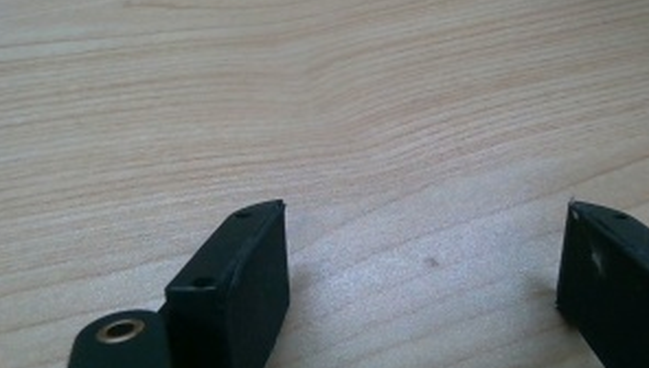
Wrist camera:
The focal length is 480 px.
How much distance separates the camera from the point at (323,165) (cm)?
About 12.5 cm.
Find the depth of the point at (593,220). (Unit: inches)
About 3.0 in.
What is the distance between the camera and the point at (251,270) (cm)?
About 7.3 cm.
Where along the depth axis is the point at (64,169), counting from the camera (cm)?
About 13.2 cm.
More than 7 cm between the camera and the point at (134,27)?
Yes.
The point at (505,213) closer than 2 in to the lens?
No.
